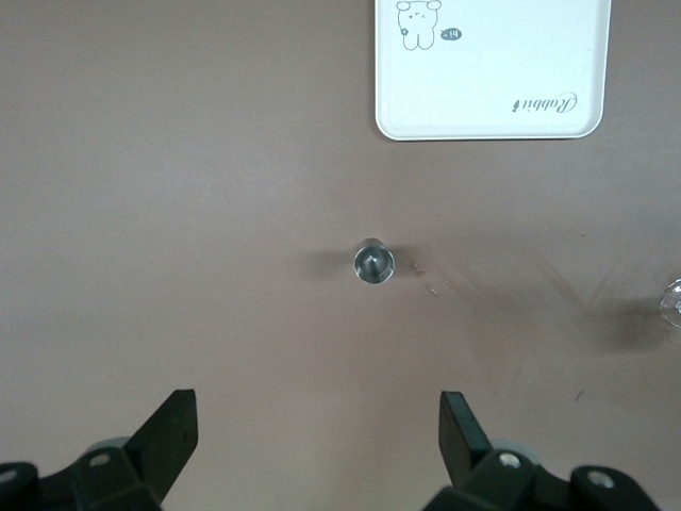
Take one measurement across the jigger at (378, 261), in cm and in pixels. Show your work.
Real span ≈ 5.5 cm
Edges: (354, 261), (394, 261)
Span in the image = 394 - 354 = 40 px
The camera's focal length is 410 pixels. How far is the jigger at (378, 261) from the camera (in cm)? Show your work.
Depth = focal length × real span / span in the image = 410 × 5.5 / 40 = 56.4 cm
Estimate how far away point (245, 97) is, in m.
0.579
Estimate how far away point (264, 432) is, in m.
0.654
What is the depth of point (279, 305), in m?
0.622
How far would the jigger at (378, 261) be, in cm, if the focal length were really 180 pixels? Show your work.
Depth = focal length × real span / span in the image = 180 × 5.5 / 40 = 24.8 cm
